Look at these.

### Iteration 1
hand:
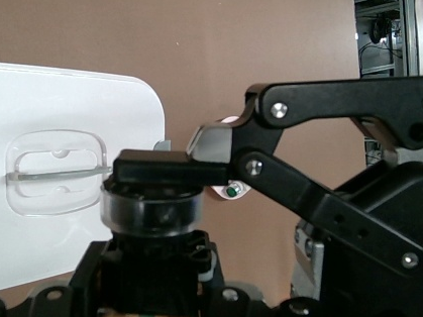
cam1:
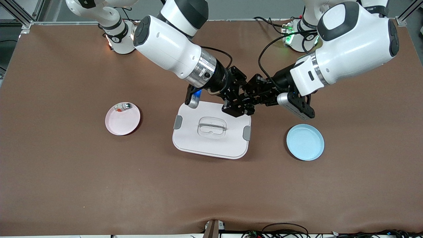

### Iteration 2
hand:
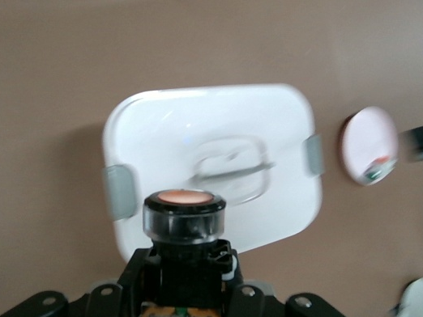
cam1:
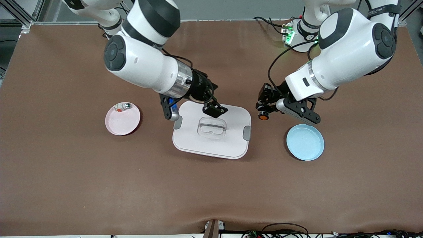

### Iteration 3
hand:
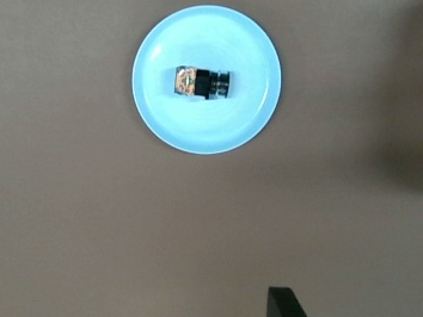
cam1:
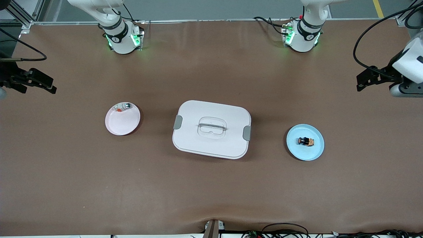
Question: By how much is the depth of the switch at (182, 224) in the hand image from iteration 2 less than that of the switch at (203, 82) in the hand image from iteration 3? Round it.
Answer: 17 inches.

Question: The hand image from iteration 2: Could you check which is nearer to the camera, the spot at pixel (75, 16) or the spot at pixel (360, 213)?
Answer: The spot at pixel (75, 16).

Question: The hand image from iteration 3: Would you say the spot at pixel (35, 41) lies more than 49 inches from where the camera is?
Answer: No.

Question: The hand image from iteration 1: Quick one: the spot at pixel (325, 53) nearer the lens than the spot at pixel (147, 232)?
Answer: No.

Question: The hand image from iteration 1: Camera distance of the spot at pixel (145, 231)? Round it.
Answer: 5 inches.

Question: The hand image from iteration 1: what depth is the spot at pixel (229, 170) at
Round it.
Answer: 5 inches.

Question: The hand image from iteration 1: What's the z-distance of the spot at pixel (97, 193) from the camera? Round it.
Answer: 19 inches.

